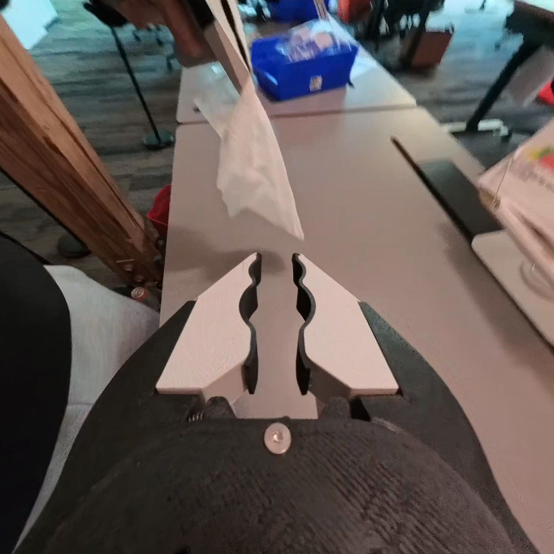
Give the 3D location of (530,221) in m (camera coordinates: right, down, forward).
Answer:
(0.360, -0.079, 0.331)

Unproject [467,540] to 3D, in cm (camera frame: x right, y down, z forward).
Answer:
(3.1, 4.3, 3.8)

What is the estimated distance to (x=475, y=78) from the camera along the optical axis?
2.61 metres

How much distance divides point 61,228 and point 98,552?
1.93 metres

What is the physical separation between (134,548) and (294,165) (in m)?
0.64

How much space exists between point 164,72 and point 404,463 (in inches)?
146.61

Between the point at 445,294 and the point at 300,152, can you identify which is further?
the point at 300,152

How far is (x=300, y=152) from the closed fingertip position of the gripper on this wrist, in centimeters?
55.9

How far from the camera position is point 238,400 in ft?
1.02

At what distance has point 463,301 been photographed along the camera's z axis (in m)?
0.39

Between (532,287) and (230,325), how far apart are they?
1.822 ft

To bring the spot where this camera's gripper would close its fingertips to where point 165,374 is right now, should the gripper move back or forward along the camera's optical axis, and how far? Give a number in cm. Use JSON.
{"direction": "back", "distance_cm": 8.6}

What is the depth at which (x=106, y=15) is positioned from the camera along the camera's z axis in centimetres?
21.1

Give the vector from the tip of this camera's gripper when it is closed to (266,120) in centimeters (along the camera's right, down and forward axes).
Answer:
(-1.1, -14.9, 9.0)

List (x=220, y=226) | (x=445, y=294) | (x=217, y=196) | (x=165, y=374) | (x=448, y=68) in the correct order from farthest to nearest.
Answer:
1. (x=448, y=68)
2. (x=217, y=196)
3. (x=220, y=226)
4. (x=445, y=294)
5. (x=165, y=374)

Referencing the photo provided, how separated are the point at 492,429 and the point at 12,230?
89.08 inches

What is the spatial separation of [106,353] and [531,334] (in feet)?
2.06

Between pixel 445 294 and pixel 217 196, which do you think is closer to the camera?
pixel 445 294

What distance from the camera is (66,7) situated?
3768 millimetres

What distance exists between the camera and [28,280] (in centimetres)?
25.4

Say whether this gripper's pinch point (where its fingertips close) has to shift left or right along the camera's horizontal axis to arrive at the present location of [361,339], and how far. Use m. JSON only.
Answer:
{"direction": "right", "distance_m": 0.028}

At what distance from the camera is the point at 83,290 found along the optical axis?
12.81 inches

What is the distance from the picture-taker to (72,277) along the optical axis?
1.077 ft

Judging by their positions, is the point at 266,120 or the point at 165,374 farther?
the point at 266,120

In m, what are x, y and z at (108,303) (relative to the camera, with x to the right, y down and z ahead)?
(-0.254, 0.040, 0.349)

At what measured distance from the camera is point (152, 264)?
1141 mm

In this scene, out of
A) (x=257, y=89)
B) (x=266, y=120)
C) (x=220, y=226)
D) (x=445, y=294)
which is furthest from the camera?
(x=257, y=89)
